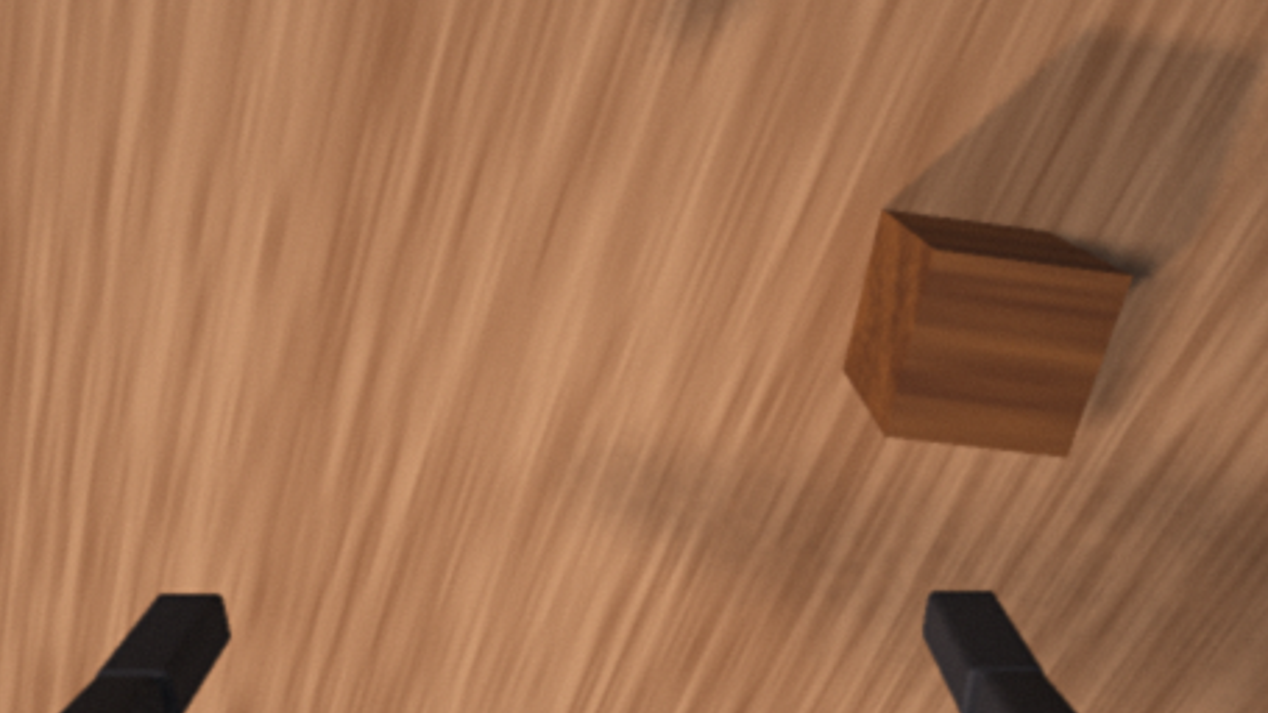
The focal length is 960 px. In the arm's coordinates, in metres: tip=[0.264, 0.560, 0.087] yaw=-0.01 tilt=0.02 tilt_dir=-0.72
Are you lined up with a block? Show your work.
Block: pixel (982, 332)
Where the gripper would land: (586, 400)
Gap right in the image ≈ 0.067 m
Gap up in the image ≈ 0.026 m
Image right, in the arm's axes = (cos(yaw), sin(yaw)) = (cos(-0.01), sin(-0.01)) = (1.000, -0.010)
Image up, in the arm's axes = (-sin(yaw), cos(yaw)) = (0.010, 1.000)
Move = gap right × image right + gap up × image up = 0.067 × (1.000, -0.010) + 0.026 × (0.010, 1.000) = (0.067, 0.025) m
Target = tip + move = (0.264, 0.560) + (0.067, 0.025) = (0.331, 0.585) m
Distance to move = √(0.067² + 0.025²) = 0.072 m
Lined up (within 0.02 m)? 0.072 ≥ 0.02, so no
